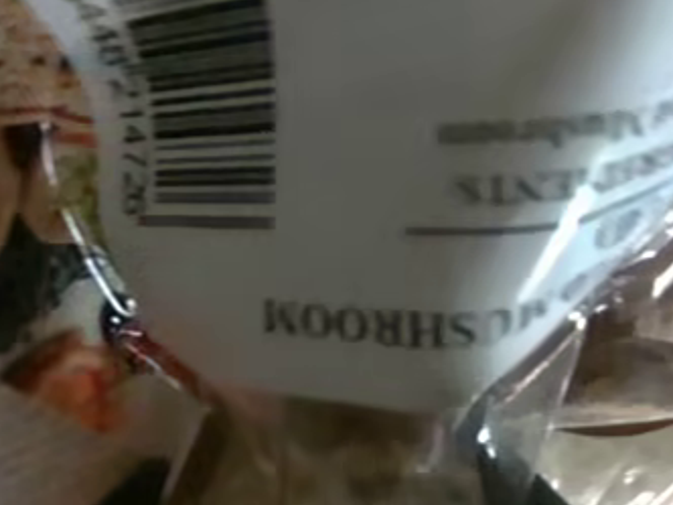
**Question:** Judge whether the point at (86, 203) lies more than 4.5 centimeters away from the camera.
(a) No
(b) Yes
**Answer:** (b)

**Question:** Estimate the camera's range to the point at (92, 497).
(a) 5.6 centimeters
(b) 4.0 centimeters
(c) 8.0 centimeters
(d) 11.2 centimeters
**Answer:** (d)

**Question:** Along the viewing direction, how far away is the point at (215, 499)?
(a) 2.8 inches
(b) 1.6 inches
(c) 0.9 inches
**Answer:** (a)

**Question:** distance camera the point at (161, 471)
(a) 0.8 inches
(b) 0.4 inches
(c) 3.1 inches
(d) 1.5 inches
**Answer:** (c)

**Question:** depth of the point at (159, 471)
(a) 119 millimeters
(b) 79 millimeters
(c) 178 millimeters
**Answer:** (b)

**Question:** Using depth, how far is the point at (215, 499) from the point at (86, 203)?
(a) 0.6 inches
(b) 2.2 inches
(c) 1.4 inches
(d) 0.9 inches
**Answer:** (c)

